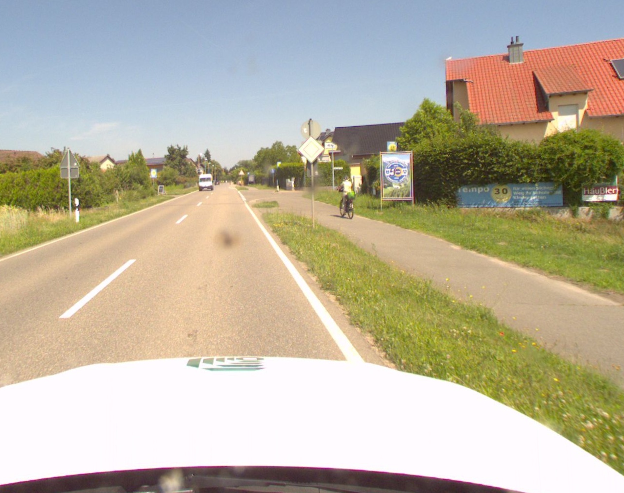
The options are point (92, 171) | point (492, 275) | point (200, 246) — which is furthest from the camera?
point (92, 171)

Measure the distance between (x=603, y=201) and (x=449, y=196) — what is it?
18.0ft

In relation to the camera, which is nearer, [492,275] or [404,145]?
[492,275]

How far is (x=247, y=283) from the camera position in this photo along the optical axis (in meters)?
7.17

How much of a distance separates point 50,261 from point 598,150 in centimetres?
2018

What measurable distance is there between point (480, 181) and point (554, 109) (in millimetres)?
11330

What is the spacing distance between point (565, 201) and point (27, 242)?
66.9ft

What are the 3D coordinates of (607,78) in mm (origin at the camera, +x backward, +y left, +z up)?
(-30909, -16939, 9993)

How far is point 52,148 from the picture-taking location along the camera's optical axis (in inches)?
1266

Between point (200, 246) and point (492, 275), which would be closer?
point (492, 275)

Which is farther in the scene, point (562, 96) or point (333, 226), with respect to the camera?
point (562, 96)

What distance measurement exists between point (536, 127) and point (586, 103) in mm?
2639

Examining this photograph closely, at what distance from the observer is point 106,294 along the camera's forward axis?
6.21 metres

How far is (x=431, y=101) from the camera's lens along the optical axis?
1096 inches

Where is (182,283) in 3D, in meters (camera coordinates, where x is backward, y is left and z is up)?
(-6.92, 1.96, -0.55)

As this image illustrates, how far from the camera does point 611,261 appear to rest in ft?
35.9

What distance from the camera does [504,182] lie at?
2197 cm

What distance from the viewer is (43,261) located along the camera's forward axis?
9.17 metres

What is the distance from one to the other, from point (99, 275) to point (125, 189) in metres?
30.4

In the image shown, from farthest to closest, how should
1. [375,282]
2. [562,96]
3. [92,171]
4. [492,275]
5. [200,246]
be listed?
[92,171] → [562,96] → [200,246] → [492,275] → [375,282]

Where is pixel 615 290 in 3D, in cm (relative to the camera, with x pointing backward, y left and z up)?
(-880, -462, -59)

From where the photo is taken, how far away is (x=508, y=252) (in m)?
12.3

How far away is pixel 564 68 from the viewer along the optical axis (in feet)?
106
